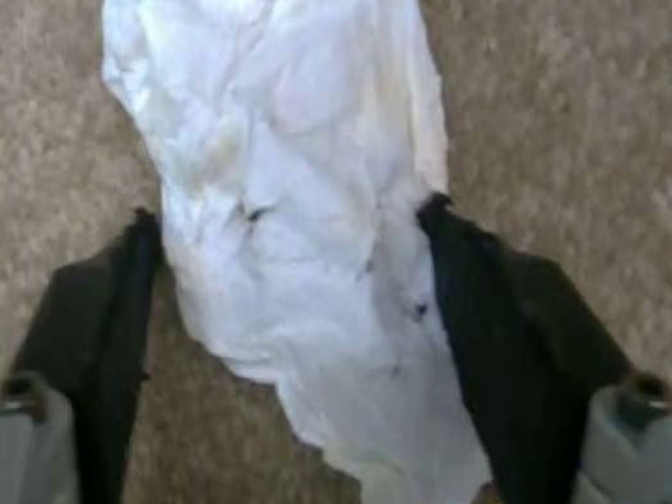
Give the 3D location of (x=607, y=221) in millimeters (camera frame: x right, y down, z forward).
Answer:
(52, -4, 131)

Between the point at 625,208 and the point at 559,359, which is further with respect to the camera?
the point at 625,208

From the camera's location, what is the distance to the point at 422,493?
11.2cm

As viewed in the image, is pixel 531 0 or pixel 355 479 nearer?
pixel 355 479

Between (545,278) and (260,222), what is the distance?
0.154ft

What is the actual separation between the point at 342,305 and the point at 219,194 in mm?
27

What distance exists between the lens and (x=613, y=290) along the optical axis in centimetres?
12.8

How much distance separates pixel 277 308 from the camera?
112mm

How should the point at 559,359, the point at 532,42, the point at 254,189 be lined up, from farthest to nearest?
the point at 532,42
the point at 254,189
the point at 559,359

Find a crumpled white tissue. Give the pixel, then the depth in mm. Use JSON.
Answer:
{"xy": [288, 175], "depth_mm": 113}

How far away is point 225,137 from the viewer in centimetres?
11.2

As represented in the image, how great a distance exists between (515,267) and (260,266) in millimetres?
42

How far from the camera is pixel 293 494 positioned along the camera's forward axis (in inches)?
4.56

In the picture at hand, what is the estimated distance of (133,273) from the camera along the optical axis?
10.1 cm

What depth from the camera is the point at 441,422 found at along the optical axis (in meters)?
0.113

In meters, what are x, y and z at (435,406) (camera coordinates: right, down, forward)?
(0.017, 0.021, 0.114)

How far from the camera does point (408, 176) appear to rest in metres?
0.122

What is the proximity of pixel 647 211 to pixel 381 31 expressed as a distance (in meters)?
0.058
